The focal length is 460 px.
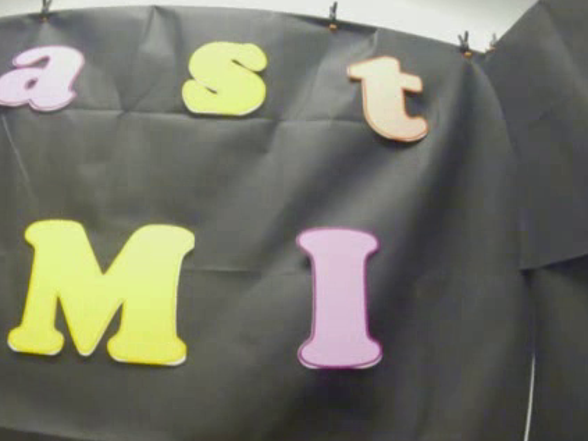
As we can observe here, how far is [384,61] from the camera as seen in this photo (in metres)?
1.107

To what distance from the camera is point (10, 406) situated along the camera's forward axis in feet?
2.109

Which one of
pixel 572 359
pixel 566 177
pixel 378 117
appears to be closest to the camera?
pixel 572 359

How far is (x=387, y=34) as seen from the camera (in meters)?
1.175

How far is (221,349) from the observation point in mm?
764

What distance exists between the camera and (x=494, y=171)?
1.007m

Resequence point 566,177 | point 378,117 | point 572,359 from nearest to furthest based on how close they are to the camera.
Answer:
point 572,359
point 566,177
point 378,117

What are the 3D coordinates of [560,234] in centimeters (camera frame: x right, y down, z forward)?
(55.4, 0.6, 80.8)

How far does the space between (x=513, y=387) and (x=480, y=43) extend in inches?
45.15

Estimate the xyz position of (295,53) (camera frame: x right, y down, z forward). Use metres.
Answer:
(0.015, -0.488, 1.074)

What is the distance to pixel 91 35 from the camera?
1003mm

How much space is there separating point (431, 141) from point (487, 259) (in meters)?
0.333

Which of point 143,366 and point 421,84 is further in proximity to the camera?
point 421,84

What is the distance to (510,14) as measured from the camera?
4.651 ft

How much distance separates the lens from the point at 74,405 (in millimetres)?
675

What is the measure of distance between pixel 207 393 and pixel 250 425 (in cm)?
10.3

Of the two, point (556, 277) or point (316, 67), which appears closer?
point (556, 277)

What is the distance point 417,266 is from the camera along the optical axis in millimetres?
896

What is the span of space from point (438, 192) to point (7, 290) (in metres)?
0.934

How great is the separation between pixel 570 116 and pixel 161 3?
43.54 inches

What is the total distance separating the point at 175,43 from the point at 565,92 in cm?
92.3

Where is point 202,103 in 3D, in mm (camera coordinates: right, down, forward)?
(-196, -303, 960)

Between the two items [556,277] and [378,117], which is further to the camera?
[378,117]
